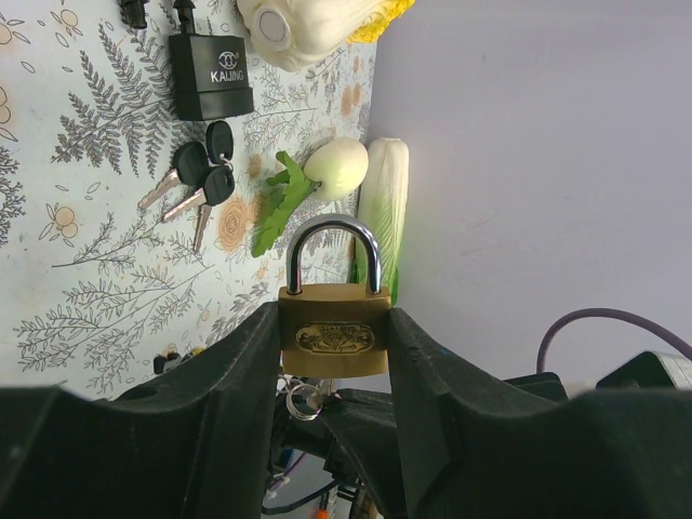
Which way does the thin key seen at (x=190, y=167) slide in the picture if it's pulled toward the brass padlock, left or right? right
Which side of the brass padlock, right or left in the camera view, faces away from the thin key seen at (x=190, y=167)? right
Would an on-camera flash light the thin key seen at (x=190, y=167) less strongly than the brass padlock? yes
